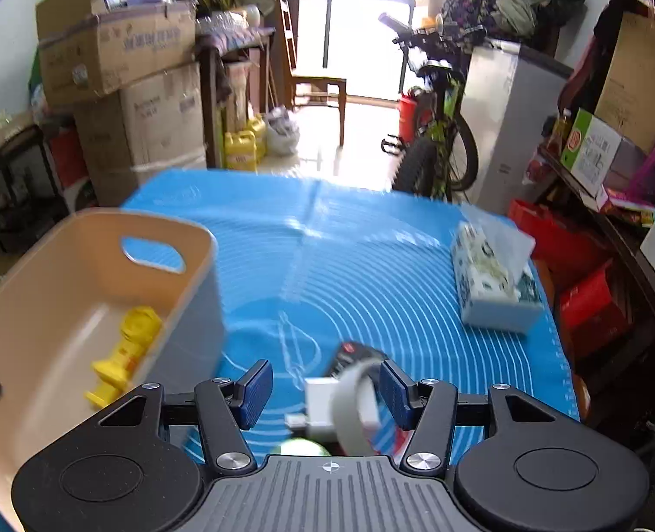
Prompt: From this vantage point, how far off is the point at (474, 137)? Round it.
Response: about 144 centimetres

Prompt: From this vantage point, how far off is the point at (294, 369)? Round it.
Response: about 28 centimetres

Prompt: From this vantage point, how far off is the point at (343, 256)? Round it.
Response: about 41 centimetres

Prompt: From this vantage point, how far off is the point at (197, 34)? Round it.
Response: about 85 centimetres

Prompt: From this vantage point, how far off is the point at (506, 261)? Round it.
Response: about 30 centimetres

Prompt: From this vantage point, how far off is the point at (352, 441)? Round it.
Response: about 19 centimetres

